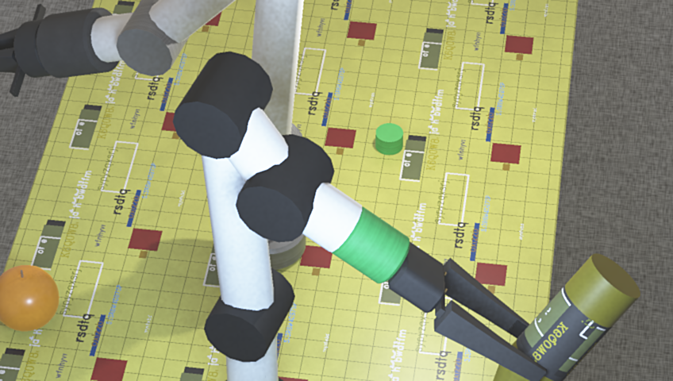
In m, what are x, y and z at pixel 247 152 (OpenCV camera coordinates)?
(-0.083, -0.036, 2.081)

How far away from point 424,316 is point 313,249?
0.164 m

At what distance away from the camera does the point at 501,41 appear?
9.409ft

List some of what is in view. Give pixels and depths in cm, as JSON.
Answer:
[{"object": "cylinder", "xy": [389, 139], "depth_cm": 270.7}]

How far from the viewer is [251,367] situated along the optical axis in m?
2.319

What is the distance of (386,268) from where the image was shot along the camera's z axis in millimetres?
2110

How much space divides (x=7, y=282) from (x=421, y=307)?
0.573 m

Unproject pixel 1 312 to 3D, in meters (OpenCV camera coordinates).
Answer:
(-0.371, 0.135, 2.481)

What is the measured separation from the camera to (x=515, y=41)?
112.91 inches

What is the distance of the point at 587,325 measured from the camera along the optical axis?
2126mm

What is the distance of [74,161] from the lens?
271.2 cm

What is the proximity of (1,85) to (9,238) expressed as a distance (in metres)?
0.381

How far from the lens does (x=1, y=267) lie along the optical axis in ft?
12.004

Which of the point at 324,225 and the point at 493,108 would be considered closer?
the point at 324,225

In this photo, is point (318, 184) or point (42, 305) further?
point (42, 305)

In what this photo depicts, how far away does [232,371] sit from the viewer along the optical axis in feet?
7.667

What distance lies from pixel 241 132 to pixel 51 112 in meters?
1.900

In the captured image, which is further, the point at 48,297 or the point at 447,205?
the point at 447,205
